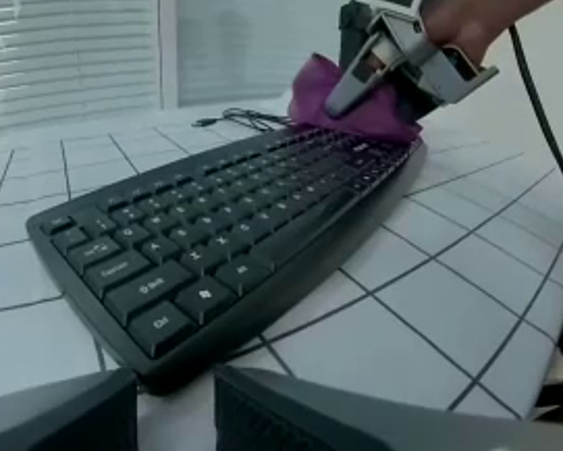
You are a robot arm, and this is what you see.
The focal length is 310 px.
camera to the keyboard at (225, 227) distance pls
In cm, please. 17.5 centimetres
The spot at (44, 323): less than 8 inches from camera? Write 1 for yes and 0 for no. 1
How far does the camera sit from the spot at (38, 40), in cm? 36.5 centimetres
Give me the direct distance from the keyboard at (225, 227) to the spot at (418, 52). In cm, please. 25.3 centimetres
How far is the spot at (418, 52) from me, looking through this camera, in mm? 280 millimetres
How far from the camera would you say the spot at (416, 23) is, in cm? 26.9 centimetres
